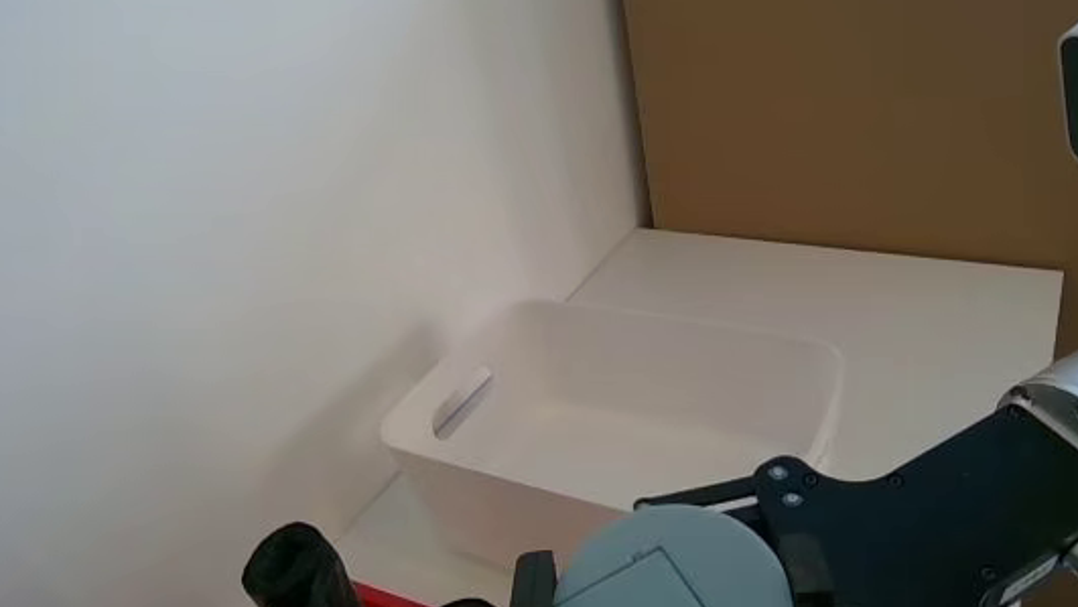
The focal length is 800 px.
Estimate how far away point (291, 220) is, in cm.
56.8
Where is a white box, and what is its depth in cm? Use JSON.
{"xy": [577, 411], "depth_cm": 72.1}
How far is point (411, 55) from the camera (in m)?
0.644
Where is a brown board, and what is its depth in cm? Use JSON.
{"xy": [851, 5], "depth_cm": 76.7}
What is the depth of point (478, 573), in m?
0.597
